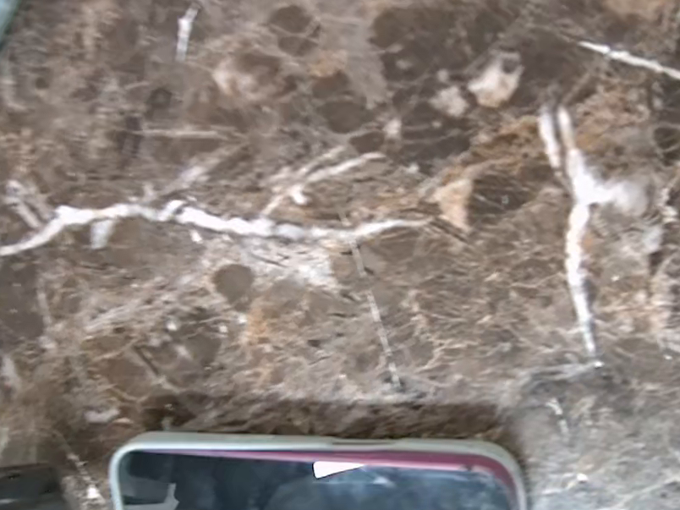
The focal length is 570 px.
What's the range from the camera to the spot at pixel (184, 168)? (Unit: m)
Approximately 0.215 metres.
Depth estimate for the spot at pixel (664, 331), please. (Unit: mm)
Approximately 156 millimetres.
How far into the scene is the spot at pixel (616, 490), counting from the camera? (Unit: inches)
Approximately 6.5 inches.
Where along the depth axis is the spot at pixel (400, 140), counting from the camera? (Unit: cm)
Approximately 18.3 centimetres.
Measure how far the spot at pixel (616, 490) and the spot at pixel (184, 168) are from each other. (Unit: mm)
Approximately 178 millimetres.
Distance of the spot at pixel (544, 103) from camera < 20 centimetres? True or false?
True.
